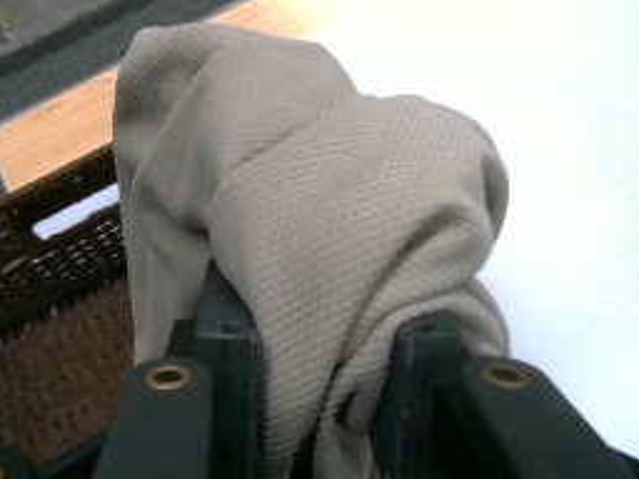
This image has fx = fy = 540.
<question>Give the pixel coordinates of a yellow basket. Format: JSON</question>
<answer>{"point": null}</answer>
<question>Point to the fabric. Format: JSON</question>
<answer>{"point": [305, 223]}</answer>
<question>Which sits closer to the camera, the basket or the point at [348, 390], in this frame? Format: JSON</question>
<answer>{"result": "point at [348, 390]"}</answer>
